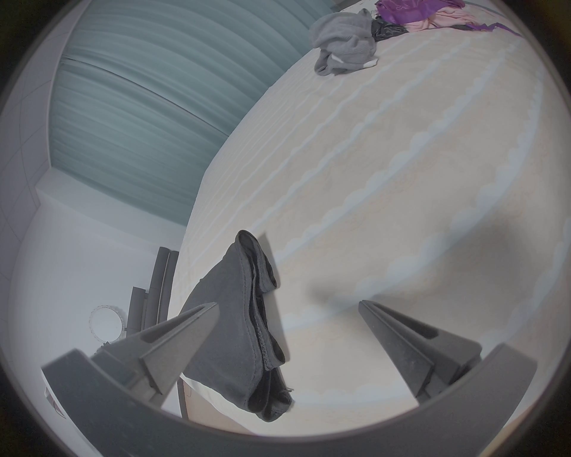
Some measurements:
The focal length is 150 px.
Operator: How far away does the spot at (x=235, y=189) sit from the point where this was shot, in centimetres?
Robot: 38.9 centimetres
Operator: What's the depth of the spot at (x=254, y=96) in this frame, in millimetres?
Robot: 1063 millimetres
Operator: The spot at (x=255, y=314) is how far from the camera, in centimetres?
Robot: 15.1 centimetres
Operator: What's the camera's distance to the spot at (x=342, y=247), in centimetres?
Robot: 12.9 centimetres
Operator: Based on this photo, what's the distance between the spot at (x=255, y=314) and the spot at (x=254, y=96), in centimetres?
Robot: 154.7 centimetres
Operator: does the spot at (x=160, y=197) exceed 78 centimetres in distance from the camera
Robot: Yes
